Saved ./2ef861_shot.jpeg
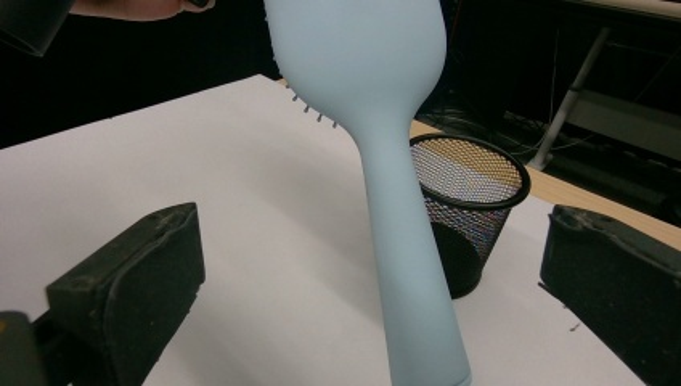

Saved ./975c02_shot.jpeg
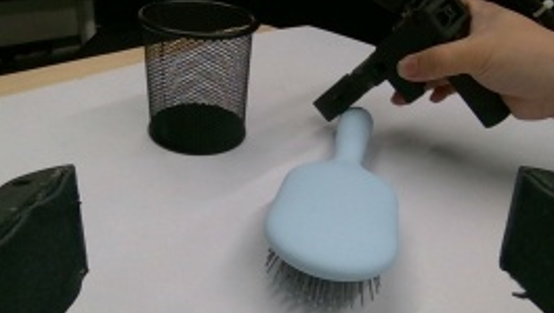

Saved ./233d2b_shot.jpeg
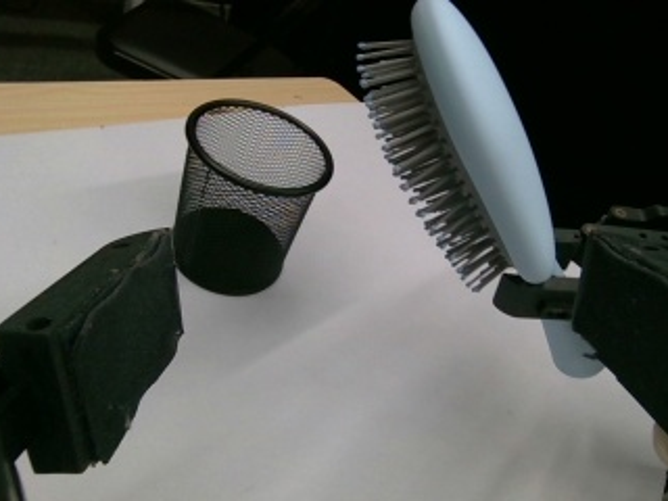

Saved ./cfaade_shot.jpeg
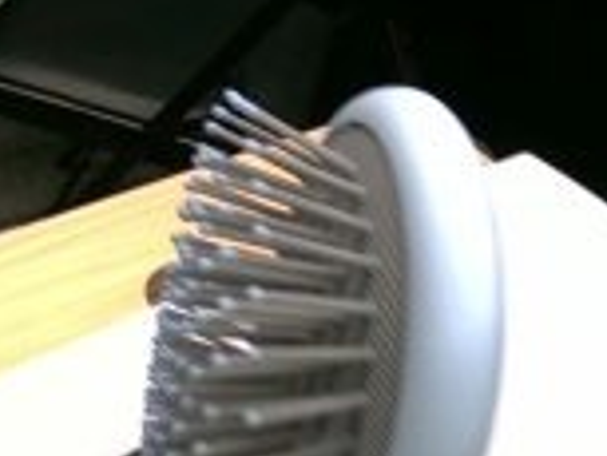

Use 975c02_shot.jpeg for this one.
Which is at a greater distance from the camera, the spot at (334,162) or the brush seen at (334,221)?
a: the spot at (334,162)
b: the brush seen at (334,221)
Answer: a
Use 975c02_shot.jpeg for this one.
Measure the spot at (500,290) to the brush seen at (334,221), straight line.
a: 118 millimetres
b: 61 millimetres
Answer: a
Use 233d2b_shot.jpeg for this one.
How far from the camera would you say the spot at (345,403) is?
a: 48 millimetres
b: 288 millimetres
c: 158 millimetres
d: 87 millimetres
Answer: b
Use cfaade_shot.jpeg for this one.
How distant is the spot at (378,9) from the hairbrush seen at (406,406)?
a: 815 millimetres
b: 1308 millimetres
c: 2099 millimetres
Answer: b
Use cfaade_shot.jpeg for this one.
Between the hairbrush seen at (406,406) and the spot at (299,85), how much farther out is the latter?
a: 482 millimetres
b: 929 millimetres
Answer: b
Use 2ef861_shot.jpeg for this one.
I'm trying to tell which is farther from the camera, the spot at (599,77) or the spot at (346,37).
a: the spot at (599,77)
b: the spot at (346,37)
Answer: a
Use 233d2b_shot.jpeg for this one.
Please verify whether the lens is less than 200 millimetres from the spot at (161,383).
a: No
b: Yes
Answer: a
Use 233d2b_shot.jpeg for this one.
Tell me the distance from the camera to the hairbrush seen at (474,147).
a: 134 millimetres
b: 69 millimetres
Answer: a
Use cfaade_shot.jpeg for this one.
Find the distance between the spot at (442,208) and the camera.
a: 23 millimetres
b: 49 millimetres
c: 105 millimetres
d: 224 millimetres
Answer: c
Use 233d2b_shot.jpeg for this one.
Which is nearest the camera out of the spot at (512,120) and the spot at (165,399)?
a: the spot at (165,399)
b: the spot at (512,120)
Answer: b
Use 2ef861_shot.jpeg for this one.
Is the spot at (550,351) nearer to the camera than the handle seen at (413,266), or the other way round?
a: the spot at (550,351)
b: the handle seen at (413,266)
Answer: b
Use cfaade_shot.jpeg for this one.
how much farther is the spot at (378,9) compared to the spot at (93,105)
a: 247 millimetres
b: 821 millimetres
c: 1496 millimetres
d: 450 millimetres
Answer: d
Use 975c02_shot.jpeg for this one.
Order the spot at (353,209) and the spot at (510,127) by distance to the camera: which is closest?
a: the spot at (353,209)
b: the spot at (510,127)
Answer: a
